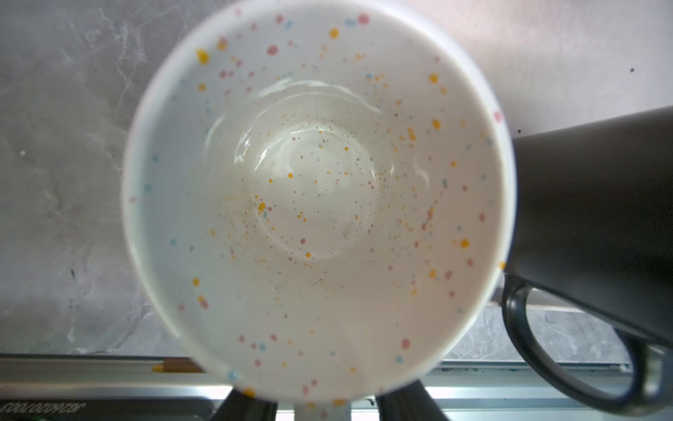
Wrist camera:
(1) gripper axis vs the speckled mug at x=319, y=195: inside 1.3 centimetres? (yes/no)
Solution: No.
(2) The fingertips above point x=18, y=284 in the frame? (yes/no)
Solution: No.
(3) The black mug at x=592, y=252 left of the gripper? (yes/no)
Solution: No.
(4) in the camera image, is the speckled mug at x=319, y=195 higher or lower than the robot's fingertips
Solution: Higher.
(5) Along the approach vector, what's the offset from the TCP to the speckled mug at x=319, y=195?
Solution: Roughly 6.4 centimetres.
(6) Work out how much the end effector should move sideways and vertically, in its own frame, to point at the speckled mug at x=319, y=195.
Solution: Left: 0.4 centimetres, up: 3.2 centimetres.
